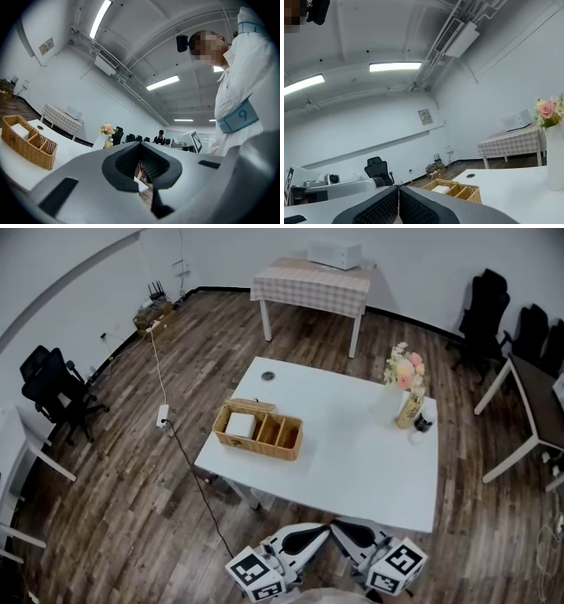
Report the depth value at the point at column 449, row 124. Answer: roughly 371 centimeters
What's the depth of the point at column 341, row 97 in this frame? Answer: roughly 231 centimeters
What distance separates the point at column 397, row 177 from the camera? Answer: roughly 255 centimeters
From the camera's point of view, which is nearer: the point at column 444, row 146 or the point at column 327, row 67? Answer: the point at column 327, row 67
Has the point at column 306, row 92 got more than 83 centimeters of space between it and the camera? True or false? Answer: true
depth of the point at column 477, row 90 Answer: roughly 273 centimeters
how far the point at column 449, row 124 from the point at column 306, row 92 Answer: roughly 448 centimeters
